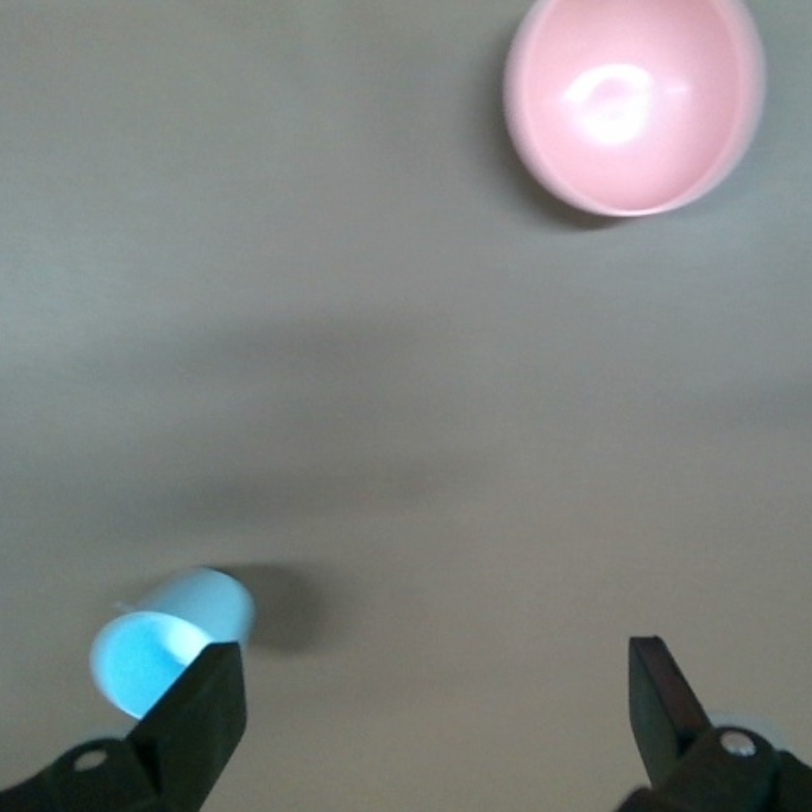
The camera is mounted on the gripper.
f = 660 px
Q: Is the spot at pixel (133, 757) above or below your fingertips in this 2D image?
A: Below.
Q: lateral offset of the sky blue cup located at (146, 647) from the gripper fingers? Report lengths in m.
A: Left: 0.21 metres.
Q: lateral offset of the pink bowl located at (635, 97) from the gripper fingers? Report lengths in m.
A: Right: 0.11 metres.
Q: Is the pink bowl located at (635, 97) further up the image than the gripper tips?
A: Yes.
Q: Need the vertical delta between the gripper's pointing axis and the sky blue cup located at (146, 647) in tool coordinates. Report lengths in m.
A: Down: 0.13 metres.
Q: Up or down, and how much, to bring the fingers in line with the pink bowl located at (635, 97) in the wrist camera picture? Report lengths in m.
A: Up: 0.22 metres.
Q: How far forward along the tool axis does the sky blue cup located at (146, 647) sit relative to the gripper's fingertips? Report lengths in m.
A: 0.25 metres.
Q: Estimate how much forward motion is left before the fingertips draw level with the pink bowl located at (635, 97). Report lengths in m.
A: 0.26 metres.
